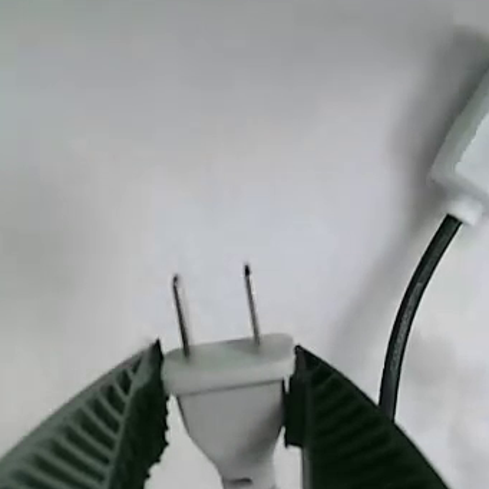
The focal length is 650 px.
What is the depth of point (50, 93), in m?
0.22
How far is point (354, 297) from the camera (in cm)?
22.3
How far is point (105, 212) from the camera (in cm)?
22.1
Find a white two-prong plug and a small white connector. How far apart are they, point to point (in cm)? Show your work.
White two-prong plug: at (231, 397), depth ≈ 11.9 cm
Small white connector: at (473, 174), depth ≈ 20.8 cm
Difference across the image ≈ 9.5 cm
Depth difference = 20.8 - 11.9 = 8.9 cm
Distance = sqrt(difference across the image^2 + depth difference^2) = sqrt(9.5^2 + 8.9^2) = 13.0 cm
